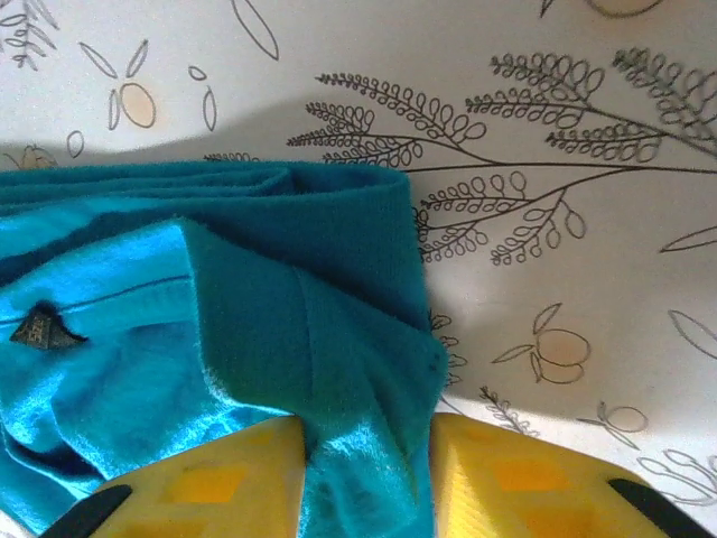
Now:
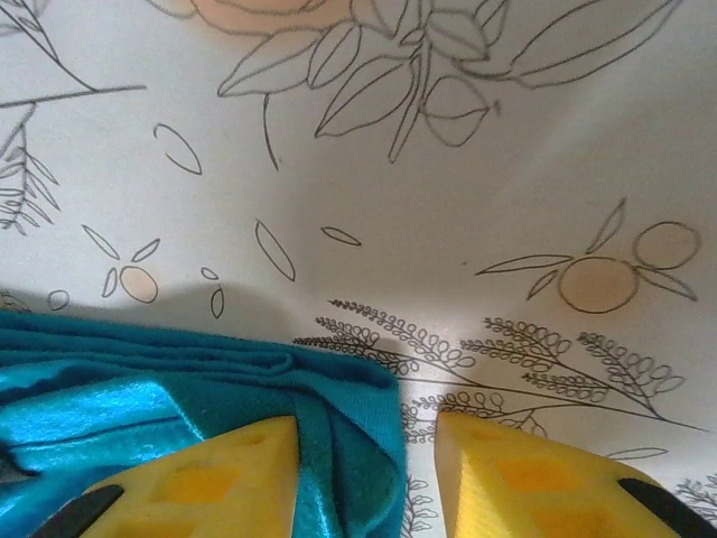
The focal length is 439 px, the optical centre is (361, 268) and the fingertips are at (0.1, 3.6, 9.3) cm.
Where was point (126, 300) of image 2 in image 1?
[130, 129]
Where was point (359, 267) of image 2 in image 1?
[341, 20]
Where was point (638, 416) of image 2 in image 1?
[703, 174]
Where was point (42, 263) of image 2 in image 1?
[55, 101]
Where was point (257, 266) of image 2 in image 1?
[240, 49]
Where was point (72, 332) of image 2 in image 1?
[93, 177]
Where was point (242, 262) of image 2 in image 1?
[225, 48]
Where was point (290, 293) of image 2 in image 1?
[276, 77]
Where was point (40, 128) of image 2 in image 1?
out of view
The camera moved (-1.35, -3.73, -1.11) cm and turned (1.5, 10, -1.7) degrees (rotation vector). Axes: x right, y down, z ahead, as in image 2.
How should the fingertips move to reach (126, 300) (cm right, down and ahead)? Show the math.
Same point in image 1: (130, 129)
Lens distortion: small
Corrected for the turn = (130, 129) rotated by (-1.5, -10, 1.7) degrees = (29, 117)
Shift in y = 117 − 300 = -183 px
Pixels from centre = 117 − 268 = -151 px
Depth = (focal length × move down − pixels from centre × move ahead) / shift = (439 × (-3.73) − (-151) × (-1.11)) / (-183) = (-1637.47 − 167.61) / (-183) = -1805.08 / (-183) = 9.9 cm
Right of the camera = (x − centre x) × depth / focal length = (126 − 361) × 9.9 / 439 = -5.3 cm
Down from the camera = (y − centre y) × depth / focal length = (300 − 268) × 9.9 / 439 = 0.7 cm
From the fingertips = (right, down, depth) − fingertips = (-5.3, 0.7, 9.9) − (0.1, 3.6, 9.3) = (-5.4, -2.9, 0.6) cm
Between the fingers? no
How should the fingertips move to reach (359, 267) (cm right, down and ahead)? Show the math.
Same point in image 1: (341, 20)
Lens distortion: small
Corrected for the turn = (341, 20) rotated by (-1.5, -10, 1.7) degrees = (271, 28)
Shift in y = 28 − 267 = -239 px
Pixels from centre = 28 − 268 = -240 px
Depth = (focal length × move down − pixels from centre × move ahead) / shift = (439 × (-3.73) − (-240) × (-1.11)) / (-239) = (-1637.47 − 266.4) / (-239) = -1903.87 / (-239) = 8.0 cm
Right of the camera = (x − centre x) × depth / focal length = (359 − 361) × 8.0 / 439 = 0.0 cm
Down from the camera = (y − centre y) × depth / focal length = (267 − 268) × 8.0 / 439 = 0.0 cm
From the fingertips = (right, down, depth) − fingertips = (0.0, 0.0, 8.0) − (0.1, 3.6, 9.3) = (-0.1, -3.6, -1.3) cm
Between the fingers? no
